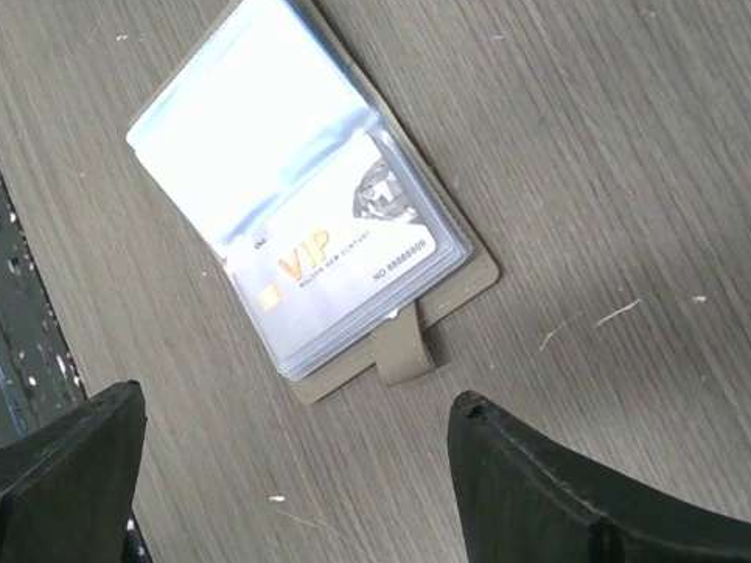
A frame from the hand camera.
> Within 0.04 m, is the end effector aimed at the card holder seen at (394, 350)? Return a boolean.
false
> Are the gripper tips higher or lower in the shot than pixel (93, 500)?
higher
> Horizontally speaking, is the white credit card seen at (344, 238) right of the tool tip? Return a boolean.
true
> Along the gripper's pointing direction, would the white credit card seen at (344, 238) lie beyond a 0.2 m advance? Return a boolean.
false
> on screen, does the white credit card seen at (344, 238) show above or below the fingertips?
above
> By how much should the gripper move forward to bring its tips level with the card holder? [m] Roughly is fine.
about 0.08 m
